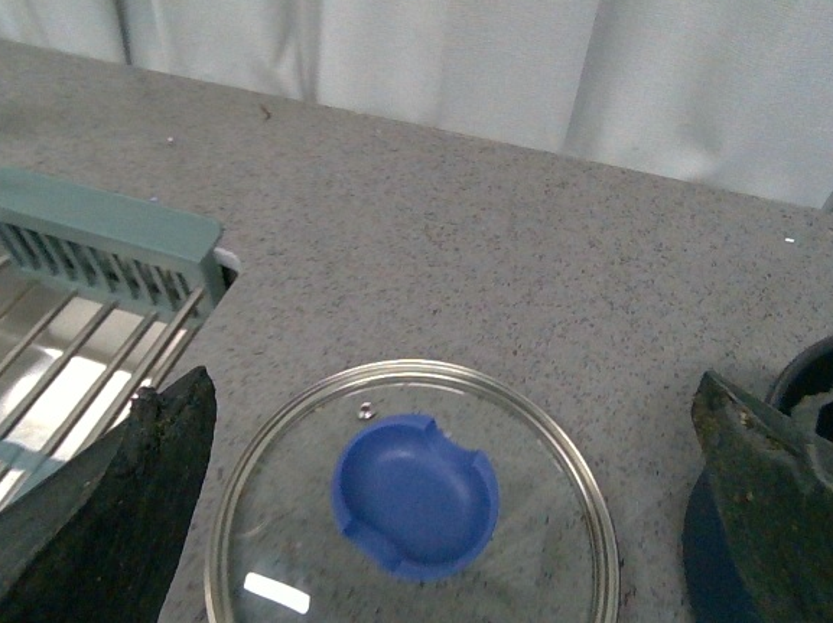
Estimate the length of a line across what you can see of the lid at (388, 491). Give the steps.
Actual size: about 16.5 cm
Endpoints: (227, 491), (598, 491)
Size in pixels = 598 - 227 = 371 px
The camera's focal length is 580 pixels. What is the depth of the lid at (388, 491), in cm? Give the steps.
Depth = focal length * actual size / size in pixels = 580 * 16.5 / 371 = 25.8 cm
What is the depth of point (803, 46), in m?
0.336
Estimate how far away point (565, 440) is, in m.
0.272
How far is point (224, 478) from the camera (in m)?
0.264
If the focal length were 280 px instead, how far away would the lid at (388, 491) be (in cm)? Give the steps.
Depth = focal length * actual size / size in pixels = 280 * 16.5 / 371 = 12.5 cm
